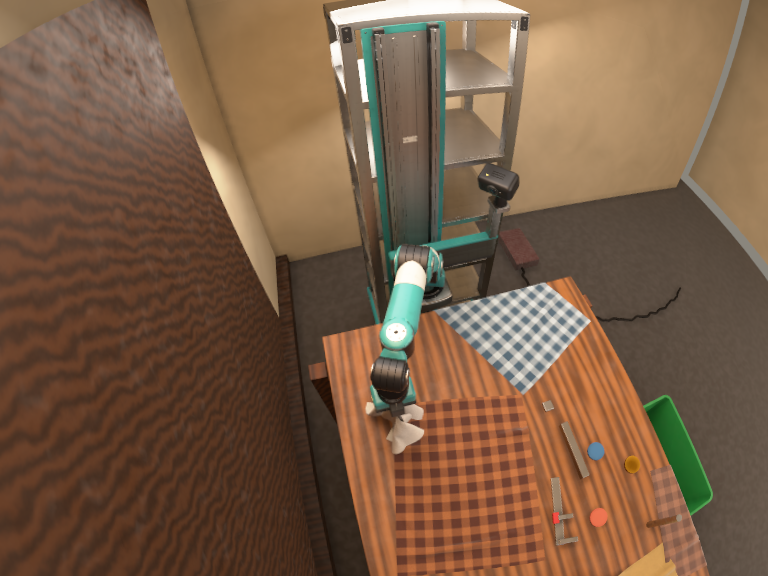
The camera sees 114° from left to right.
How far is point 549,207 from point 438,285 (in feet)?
6.059

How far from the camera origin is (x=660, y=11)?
59.72 inches

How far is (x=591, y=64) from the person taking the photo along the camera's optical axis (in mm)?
1816

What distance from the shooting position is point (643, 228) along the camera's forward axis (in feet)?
8.357

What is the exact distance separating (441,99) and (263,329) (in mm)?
852

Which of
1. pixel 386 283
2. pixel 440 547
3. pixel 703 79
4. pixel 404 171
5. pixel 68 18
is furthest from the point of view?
pixel 703 79

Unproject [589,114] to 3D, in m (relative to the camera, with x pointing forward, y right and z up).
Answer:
(2.109, 1.352, 1.142)

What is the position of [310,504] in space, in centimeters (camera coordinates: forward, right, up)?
(154.5, -33.5, -98.7)

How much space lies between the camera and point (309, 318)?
227.9 centimetres

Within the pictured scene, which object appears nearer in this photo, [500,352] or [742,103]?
[500,352]

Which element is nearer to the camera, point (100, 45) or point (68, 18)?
point (68, 18)

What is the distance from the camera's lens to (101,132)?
1.286ft

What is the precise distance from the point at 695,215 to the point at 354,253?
3.013 m

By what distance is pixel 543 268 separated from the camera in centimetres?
237.8

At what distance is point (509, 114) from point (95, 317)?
3.834 feet

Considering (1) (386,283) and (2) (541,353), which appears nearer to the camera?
(2) (541,353)

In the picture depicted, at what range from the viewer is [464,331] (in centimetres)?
125.1

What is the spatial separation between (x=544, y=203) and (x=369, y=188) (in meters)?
1.977

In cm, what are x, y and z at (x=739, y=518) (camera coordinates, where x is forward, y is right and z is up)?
(119.9, 197.5, -128.0)

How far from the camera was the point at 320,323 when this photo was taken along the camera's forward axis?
2.252m

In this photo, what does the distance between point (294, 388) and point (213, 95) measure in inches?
59.99

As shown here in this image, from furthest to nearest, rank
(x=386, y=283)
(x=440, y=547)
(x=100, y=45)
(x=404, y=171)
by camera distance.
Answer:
(x=386, y=283)
(x=404, y=171)
(x=440, y=547)
(x=100, y=45)

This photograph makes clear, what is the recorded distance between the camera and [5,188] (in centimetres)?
21.7
